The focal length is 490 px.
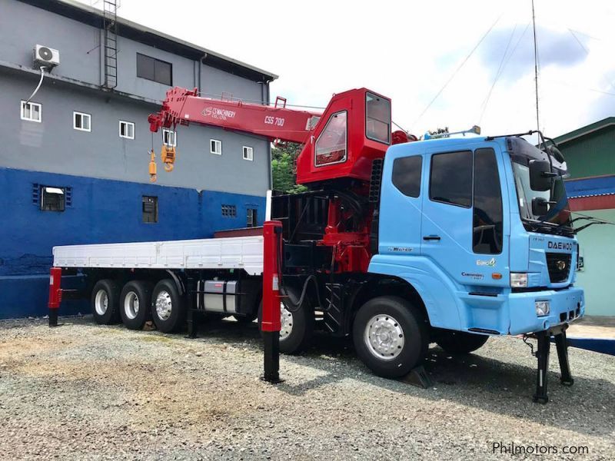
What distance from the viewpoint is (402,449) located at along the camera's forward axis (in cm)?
397

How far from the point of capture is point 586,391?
570 centimetres

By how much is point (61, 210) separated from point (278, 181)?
2112 centimetres

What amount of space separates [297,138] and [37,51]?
11.2 meters

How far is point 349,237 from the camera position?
693 centimetres

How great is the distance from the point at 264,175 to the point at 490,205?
1801 centimetres

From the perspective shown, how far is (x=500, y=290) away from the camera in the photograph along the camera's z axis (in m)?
5.05

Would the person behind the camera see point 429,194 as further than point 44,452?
Yes

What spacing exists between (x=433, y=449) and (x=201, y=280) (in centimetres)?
572

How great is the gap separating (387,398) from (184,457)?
235 centimetres

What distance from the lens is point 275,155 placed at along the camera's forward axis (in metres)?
37.3

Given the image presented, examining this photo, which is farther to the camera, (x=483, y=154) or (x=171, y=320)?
(x=171, y=320)

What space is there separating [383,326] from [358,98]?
308 centimetres

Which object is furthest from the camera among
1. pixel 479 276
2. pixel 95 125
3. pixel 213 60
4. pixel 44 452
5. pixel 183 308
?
pixel 213 60

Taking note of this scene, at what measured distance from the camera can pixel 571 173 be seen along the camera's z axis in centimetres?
1499

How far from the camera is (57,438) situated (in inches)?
162

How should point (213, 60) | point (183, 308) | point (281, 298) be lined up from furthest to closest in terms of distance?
point (213, 60) > point (183, 308) > point (281, 298)

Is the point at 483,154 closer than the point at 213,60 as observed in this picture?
Yes

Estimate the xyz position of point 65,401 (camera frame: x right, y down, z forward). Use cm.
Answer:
(-254, 180, 511)

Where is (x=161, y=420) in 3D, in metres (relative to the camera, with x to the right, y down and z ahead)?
(-1.37, 1.79, 4.56)

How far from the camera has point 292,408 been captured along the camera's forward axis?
492 centimetres

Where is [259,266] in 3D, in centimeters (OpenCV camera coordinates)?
(-73, 55, 737)

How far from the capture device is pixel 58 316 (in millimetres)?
12219
